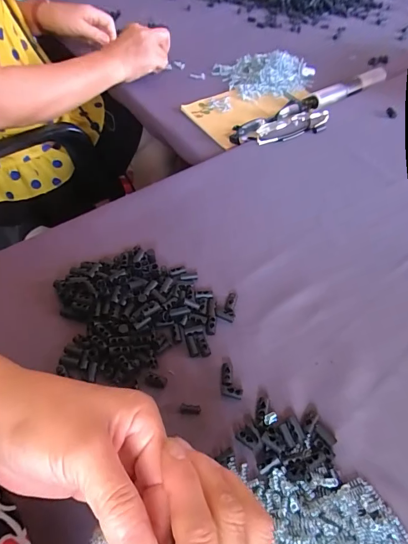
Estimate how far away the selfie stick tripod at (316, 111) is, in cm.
56.0
